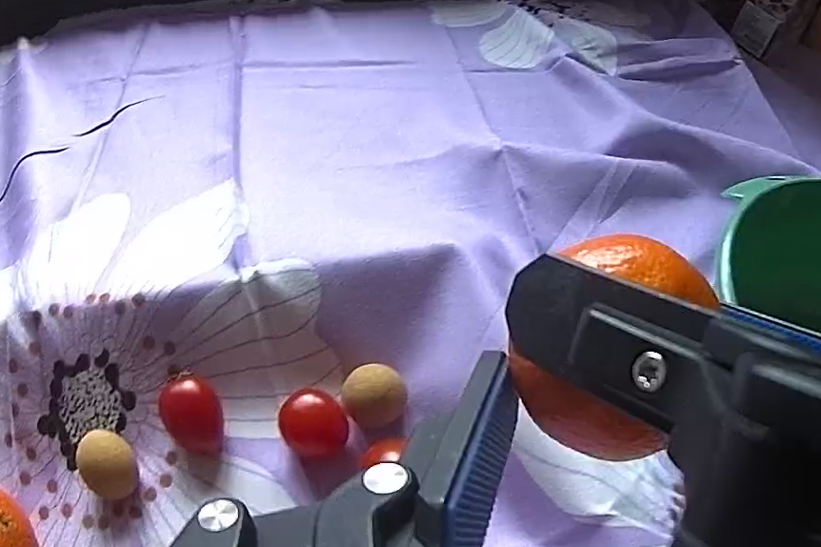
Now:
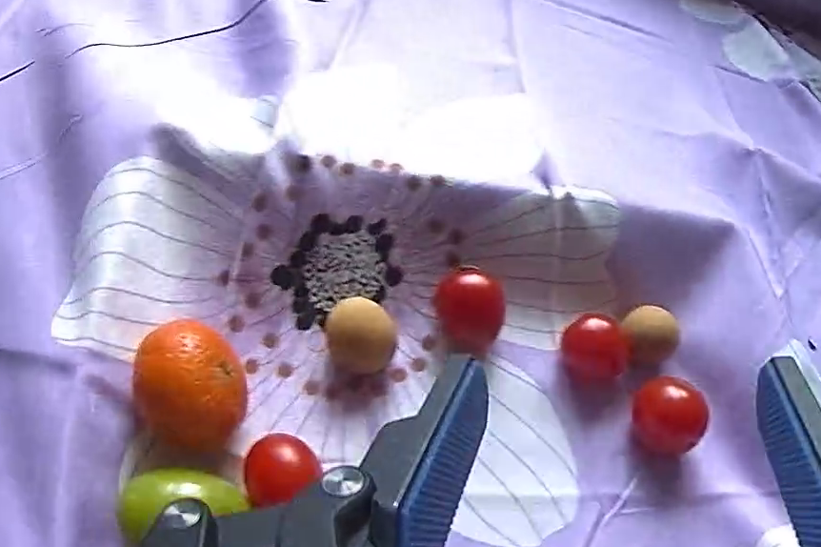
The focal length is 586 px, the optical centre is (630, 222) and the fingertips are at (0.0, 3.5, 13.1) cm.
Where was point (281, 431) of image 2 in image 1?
out of view
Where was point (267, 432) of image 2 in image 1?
out of view
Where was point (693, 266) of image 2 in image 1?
[414, 304]
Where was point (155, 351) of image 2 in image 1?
out of view
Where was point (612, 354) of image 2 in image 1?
[330, 427]
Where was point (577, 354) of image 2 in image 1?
[294, 436]
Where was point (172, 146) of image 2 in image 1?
out of view
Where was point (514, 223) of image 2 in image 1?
[214, 319]
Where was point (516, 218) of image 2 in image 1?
[214, 314]
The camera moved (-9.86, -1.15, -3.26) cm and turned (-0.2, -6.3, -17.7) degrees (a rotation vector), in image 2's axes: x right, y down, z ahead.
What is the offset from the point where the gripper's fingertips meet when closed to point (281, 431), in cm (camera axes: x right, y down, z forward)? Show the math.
In image 1: out of view, so can't triangulate
Estimated depth ~ 16.2 cm
Right of the camera ~ -11.7 cm
Down from the camera ~ 7.0 cm
Offset = (right, down, depth) - fingertips = (-11.7, 7.0, 16.2) - (0.0, 3.5, 13.1) = (-11.7, 3.5, 3.1) cm
Would the fingertips close on that exact spot? no
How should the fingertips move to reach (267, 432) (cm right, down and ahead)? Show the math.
In image 1: out of view, so can't triangulate
Estimated depth ~ 15.9 cm
Right of the camera ~ -12.1 cm
Down from the camera ~ 7.0 cm
Offset = (right, down, depth) - fingertips = (-12.1, 7.0, 15.9) - (0.0, 3.5, 13.1) = (-12.1, 3.5, 2.8) cm
Would the fingertips close on that exact spot? no
